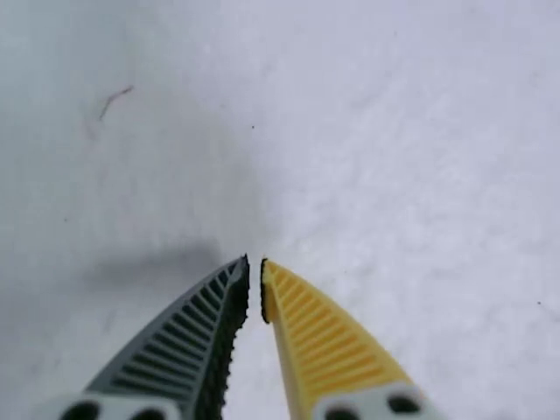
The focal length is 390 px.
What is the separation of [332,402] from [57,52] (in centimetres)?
13.9

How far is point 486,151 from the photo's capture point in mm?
168

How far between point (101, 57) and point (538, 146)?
18.2 centimetres

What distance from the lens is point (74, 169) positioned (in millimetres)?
132

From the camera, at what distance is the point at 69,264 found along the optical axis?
128mm

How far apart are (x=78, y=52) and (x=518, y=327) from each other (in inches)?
7.75

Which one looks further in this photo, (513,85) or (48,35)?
(513,85)

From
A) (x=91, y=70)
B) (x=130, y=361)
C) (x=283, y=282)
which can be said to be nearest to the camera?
(x=130, y=361)

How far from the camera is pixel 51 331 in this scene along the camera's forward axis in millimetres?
125

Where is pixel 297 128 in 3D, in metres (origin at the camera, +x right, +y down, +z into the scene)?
(0.006, -0.032, 0.151)

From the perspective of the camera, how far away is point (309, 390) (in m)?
0.081

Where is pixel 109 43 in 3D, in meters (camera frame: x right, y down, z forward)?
(-0.060, -0.059, 0.139)

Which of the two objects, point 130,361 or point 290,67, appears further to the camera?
point 290,67

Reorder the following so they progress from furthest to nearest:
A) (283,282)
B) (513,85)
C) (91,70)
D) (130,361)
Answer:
(513,85) → (91,70) → (283,282) → (130,361)

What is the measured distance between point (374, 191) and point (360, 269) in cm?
3.1

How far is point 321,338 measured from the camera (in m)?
0.094

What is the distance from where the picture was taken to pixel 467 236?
16.1 cm

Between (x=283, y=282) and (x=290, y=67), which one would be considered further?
(x=290, y=67)

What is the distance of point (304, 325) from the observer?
0.324ft

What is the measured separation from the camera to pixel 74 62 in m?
0.136

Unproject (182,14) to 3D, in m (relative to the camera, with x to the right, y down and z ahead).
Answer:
(-0.036, -0.073, 0.146)

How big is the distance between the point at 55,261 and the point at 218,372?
0.236ft
